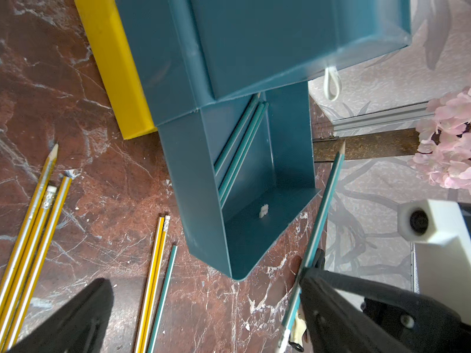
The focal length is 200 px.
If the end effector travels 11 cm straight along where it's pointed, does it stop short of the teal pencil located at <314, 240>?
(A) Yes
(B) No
(B)
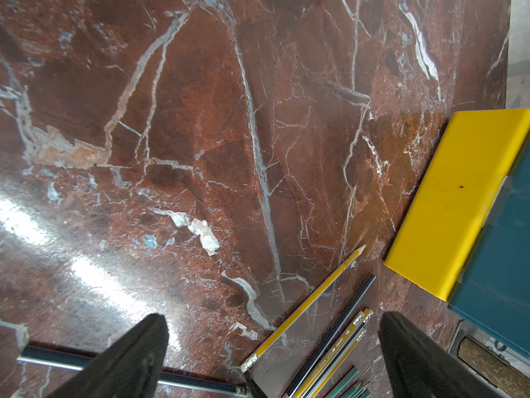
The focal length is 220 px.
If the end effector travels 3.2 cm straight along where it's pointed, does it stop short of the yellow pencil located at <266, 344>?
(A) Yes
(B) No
(A)
